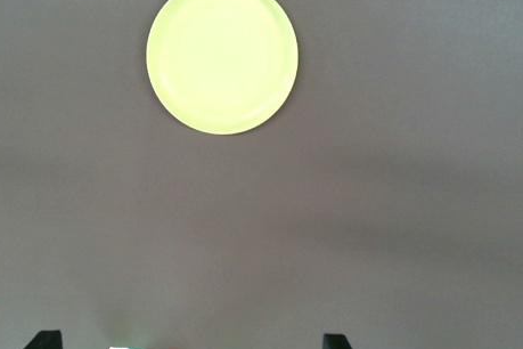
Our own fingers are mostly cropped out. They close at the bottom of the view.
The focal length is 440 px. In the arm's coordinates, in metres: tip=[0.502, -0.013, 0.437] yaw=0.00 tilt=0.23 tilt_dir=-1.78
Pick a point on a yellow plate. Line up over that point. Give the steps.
Yellow plate: at (221, 40)
Where the gripper would land: (229, 119)
Gap right in the image: about -0.009 m
Gap up in the image: about 0.098 m
Image right, in the arm's axes = (cos(yaw), sin(yaw)) = (cos(0.00), sin(0.00)) = (1.000, 0.000)
Image up, in the arm's axes = (-sin(yaw), cos(yaw)) = (0.000, 1.000)
Move = gap right * image right + gap up * image up = -0.009 * (1.000, 0.000) + 0.098 * (0.000, 1.000) = (-0.009, 0.098) m
New position = tip + move = (0.502, -0.013) + (-0.009, 0.098) = (0.493, 0.085) m
Distance to move = sqrt((-0.009)^2 + 0.098^2) = 0.098 m
Lined up before the move (within 0.02 m)? 0.098 >= 0.02, so no
